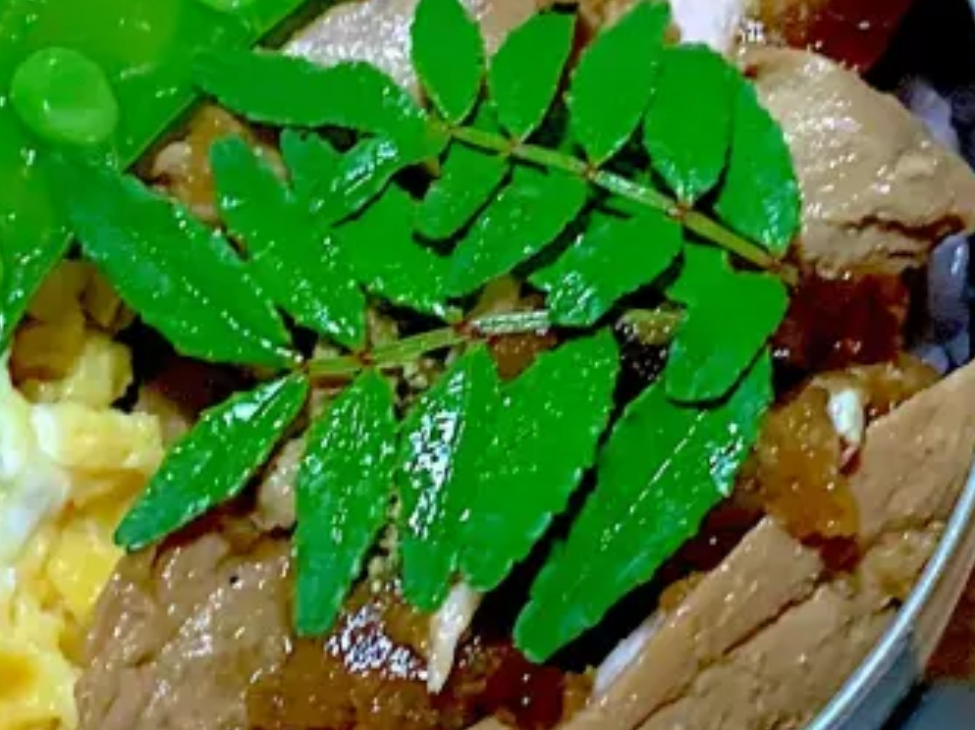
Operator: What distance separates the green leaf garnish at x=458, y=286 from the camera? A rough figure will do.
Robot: 29 centimeters.
